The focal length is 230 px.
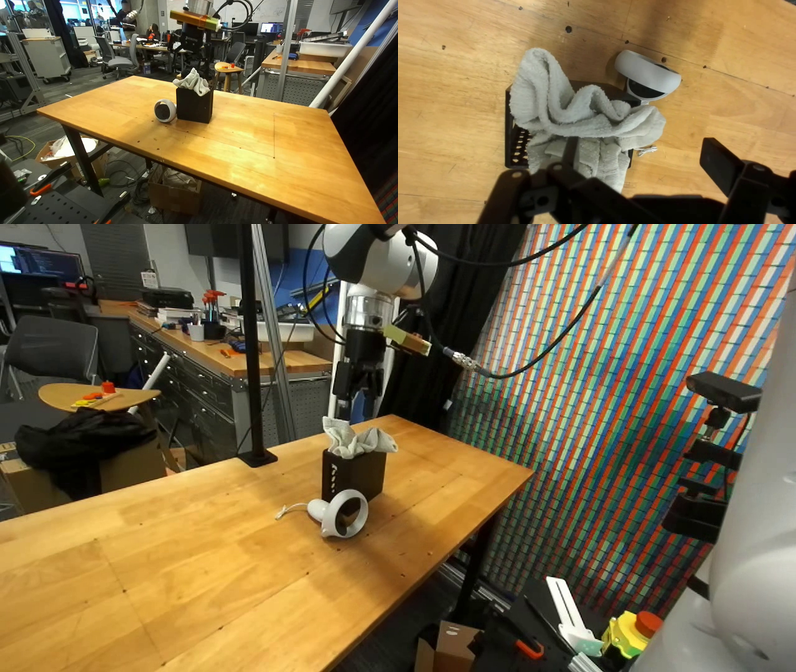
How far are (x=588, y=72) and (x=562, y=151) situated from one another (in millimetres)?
200

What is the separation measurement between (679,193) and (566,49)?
34.7cm

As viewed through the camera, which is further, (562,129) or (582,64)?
(582,64)

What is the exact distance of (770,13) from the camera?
390mm

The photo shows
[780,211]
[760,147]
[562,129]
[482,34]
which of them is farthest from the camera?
[760,147]

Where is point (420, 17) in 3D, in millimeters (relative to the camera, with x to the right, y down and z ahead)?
(-223, -120, 286)

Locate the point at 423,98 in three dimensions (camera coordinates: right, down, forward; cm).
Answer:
(-23.7, -2.1, 31.1)

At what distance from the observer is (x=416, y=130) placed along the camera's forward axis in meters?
0.320

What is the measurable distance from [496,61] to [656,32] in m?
0.241

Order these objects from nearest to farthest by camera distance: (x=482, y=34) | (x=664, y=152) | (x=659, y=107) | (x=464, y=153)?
1. (x=482, y=34)
2. (x=464, y=153)
3. (x=659, y=107)
4. (x=664, y=152)

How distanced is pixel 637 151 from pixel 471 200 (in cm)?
28.5

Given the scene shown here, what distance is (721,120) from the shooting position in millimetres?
427

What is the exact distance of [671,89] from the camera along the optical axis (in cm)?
29.7

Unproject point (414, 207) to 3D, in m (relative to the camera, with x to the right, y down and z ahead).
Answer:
(-0.280, 0.145, 0.349)

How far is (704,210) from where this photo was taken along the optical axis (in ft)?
0.287

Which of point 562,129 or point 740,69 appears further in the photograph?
point 740,69

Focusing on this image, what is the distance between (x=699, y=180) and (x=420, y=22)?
1.709 ft

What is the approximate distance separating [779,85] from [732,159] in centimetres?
41.8

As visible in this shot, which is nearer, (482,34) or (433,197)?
(482,34)

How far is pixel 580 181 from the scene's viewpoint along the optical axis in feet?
0.323

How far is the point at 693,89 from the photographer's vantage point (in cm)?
39.6

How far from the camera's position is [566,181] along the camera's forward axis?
0.102 metres

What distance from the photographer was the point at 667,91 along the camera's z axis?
0.970 feet
